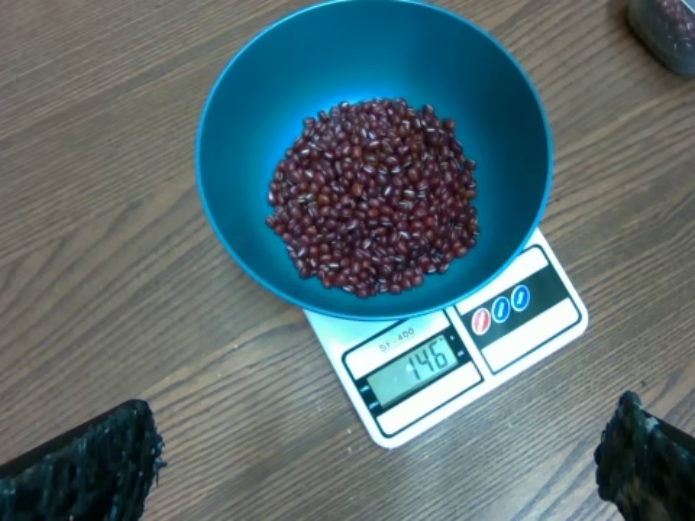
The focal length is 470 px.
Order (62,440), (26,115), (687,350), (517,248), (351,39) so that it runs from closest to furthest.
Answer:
(62,440)
(517,248)
(351,39)
(687,350)
(26,115)

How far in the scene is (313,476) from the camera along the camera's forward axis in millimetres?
279

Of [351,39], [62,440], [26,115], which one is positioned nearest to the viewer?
[62,440]

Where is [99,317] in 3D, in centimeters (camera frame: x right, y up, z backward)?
(-15.7, -3.6, -31.2)

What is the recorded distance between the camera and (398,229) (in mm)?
260

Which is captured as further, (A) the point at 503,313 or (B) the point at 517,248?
(A) the point at 503,313

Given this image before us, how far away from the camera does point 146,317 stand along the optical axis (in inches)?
12.22

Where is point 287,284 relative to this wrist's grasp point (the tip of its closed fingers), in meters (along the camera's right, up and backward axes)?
(-0.037, 0.022, -0.149)

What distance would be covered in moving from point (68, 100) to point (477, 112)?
0.959ft

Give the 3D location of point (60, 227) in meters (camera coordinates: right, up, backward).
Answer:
(-0.192, 0.022, -0.331)

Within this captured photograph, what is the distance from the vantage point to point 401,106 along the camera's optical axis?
280 millimetres

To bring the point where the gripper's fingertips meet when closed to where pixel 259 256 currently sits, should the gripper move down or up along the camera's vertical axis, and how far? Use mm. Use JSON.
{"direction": "up", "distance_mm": 36}

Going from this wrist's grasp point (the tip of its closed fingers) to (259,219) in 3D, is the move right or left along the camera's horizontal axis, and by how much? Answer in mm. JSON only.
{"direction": "left", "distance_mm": 56}

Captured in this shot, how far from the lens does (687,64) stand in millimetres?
315

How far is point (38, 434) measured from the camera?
0.968 ft

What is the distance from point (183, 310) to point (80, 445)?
0.794 ft

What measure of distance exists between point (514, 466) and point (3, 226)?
0.37m

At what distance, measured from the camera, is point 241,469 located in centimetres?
28.2

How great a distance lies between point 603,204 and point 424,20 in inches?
6.92

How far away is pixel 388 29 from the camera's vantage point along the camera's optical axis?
0.841 feet

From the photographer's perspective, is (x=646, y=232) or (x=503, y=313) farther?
(x=646, y=232)

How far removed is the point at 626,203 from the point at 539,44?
140 millimetres

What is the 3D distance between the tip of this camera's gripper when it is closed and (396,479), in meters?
0.20

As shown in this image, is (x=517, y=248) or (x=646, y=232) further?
(x=646, y=232)

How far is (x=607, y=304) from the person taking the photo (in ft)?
0.97

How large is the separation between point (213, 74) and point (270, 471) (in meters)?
0.28

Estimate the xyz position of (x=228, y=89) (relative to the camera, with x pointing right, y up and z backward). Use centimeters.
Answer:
(-5.9, 8.5, -23.9)
